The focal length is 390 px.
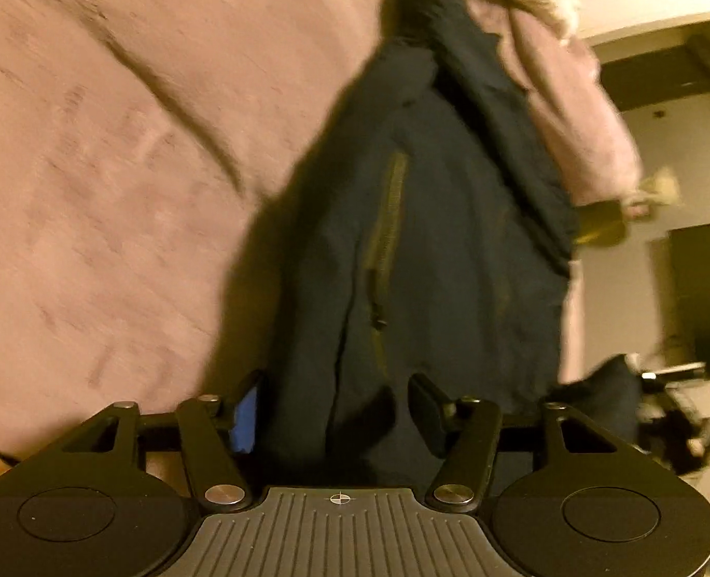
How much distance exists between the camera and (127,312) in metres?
0.131

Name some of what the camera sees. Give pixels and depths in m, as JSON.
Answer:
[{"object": "jacket", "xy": [441, 256], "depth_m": 0.268}]

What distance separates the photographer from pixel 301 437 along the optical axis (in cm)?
13.4

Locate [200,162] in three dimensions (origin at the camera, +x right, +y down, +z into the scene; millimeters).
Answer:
(-71, -59, 163)

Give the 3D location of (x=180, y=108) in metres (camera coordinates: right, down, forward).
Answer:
(-0.080, -0.085, 0.154)

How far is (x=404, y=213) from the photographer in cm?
24.0

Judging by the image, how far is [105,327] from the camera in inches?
4.87

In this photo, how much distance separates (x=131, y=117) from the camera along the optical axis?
0.135m

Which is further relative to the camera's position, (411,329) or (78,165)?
(411,329)

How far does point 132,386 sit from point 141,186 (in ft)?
0.268

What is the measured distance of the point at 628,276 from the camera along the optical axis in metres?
1.971

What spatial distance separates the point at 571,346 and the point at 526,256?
1.102ft

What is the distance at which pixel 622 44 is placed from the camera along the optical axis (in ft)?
8.479

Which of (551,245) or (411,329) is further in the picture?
(551,245)

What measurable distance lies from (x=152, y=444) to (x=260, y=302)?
0.333ft

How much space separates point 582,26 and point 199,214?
2512 mm

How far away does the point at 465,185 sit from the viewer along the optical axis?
32.6cm

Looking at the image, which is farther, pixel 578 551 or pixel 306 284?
pixel 306 284
